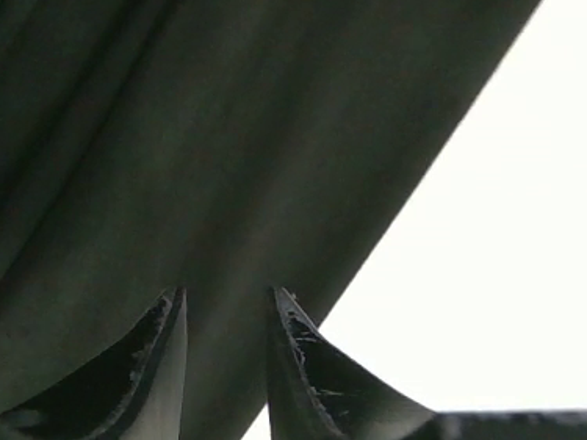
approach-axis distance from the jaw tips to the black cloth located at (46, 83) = 0.056 m.
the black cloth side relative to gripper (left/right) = Left.
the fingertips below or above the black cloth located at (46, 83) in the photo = Below.
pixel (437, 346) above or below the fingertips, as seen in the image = Below.
